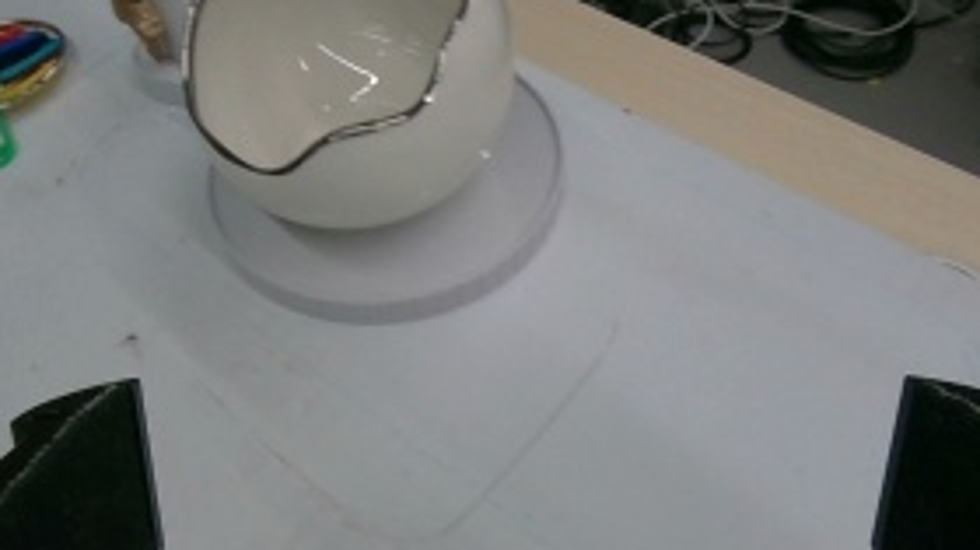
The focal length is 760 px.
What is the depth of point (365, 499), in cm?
29.0
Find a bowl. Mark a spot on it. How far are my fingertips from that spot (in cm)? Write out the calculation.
Where the fingertips would meet: pixel (493, 421), depth ≈ 11.2 cm
Bowl: pixel (348, 78), depth ≈ 35.6 cm
Ahead = object depth - fingertip depth = 35.6 - 11.2 = 24.4 cm
Right of the fingertips ≈ -4.9 cm
Down from the fingertips ≈ -14.6 cm
Straight-line distance = √(ahead² + right² + down²) = √(24.4² + (-4.9)² + (-14.6)²) = 28.9 cm
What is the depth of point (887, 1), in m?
1.337
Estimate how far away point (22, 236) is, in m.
0.369
